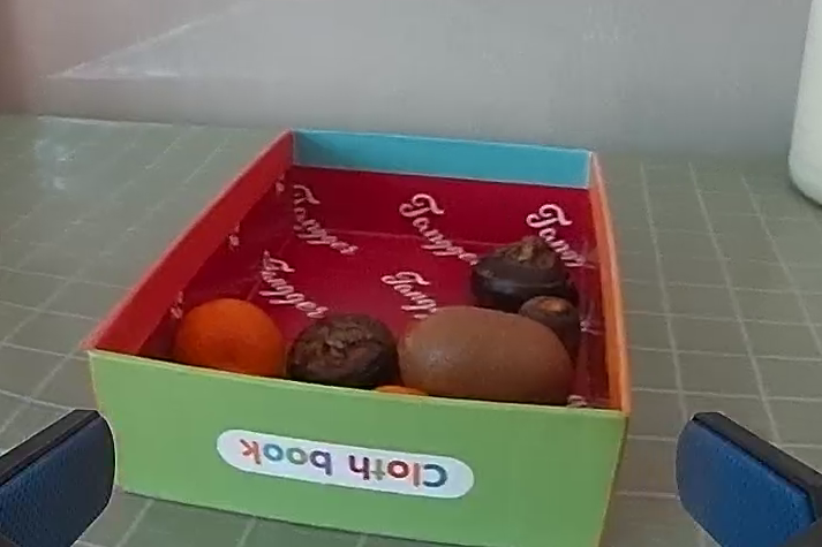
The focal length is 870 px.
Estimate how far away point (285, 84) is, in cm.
67.2
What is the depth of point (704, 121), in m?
0.61
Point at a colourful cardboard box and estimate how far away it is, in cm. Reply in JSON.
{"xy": [331, 223], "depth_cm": 46.3}
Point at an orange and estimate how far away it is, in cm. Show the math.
Pixel: (223, 333)
Endpoints: (178, 326), (283, 343)
Size in the image = √((283 - 178)² + (343 - 326)²) = 106 px
Real size ≈ 3.8 cm
Distance from the camera = focal length × real size / size in the image = 870 × 3.8 / 106 = 31.2 cm
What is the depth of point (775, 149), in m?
0.60
